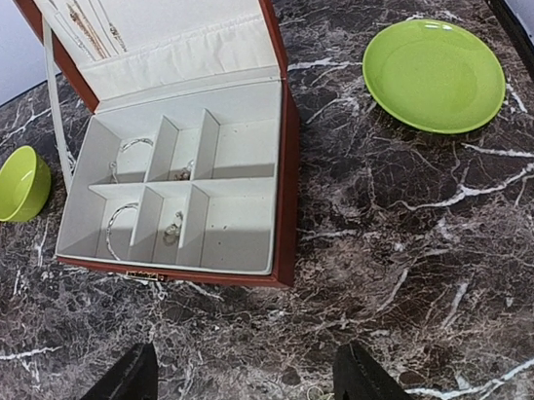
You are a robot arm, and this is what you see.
After a horizontal flip of this frame, like a selfie preview, where would the plate near (434, 74) appear: right or left?
left
If each half of the frame held a separate inventory, which half's inventory, left or right, would be missing the plate near (434, 74)?
left
